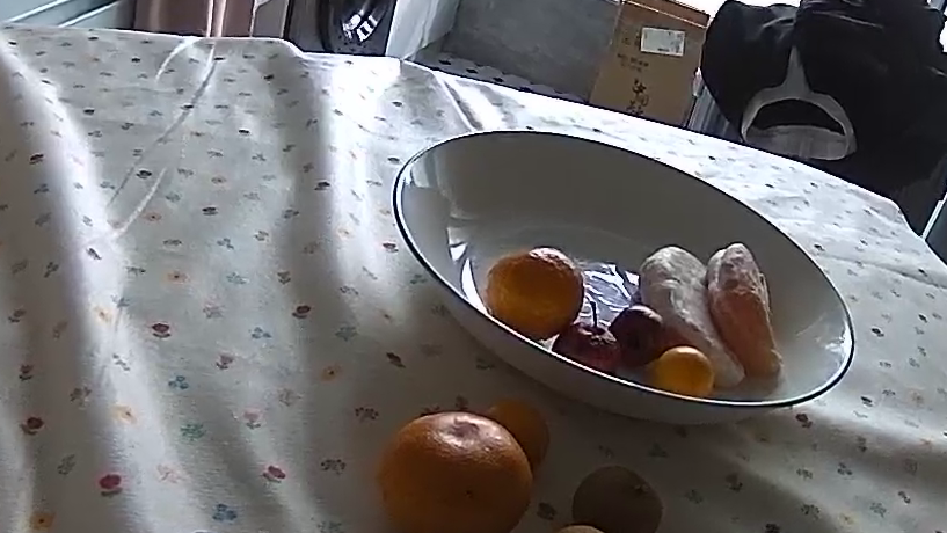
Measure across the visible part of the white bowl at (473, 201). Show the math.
Physical size: about 19.9 cm
Edge pixels: (395, 191), (844, 371)
Size in the image = sqrt((844 - 395)^2 + (371 - 191)^2) = 484 px
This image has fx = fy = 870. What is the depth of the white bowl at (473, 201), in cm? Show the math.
Distance from the camera = focal length * physical size / size in the image = 870 * 19.9 / 484 = 35.8 cm
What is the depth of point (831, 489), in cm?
32.6
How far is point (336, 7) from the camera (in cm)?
180.3
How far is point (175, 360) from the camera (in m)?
0.290
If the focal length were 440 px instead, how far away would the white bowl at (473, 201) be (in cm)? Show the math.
Distance from the camera = focal length * physical size / size in the image = 440 * 19.9 / 484 = 18.1 cm
